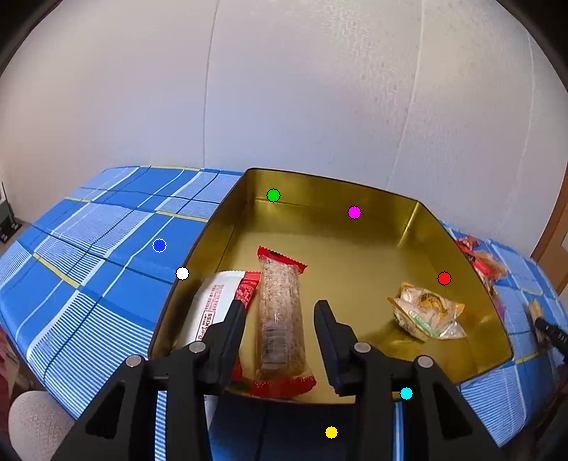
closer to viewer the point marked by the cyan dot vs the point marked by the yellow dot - The point marked by the cyan dot.
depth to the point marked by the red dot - 8.7 in.
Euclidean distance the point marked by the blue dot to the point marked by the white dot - 4.8 in.
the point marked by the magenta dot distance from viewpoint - 12.6 in.
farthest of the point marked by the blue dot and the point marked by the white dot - The point marked by the blue dot.
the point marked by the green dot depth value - 12.5 in.
